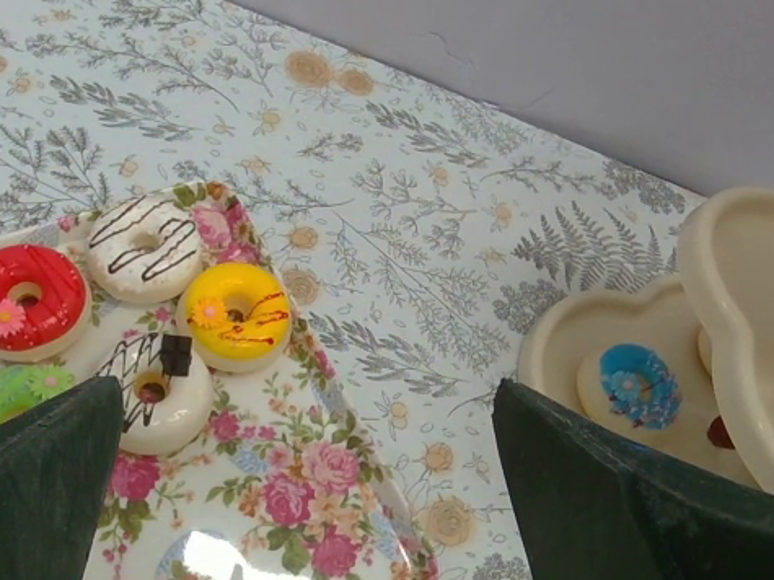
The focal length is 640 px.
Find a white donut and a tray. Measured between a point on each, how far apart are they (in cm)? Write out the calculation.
White donut: pixel (144, 246), depth: about 38.4 cm
Tray: pixel (264, 548), depth: about 35.0 cm
Difference in the image plane: about 18.5 cm
Depth difference = 38.4 - 35.0 = 3.4 cm
Distance = sqrt(difference in the image plane^2 + depth difference^2) = sqrt(18.5^2 + 3.4^2) = 18.8 cm
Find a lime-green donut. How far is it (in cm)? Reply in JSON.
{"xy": [7, 393], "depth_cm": 32.2}
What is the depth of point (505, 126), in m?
0.55
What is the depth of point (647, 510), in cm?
8.3
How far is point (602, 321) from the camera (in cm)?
46.8
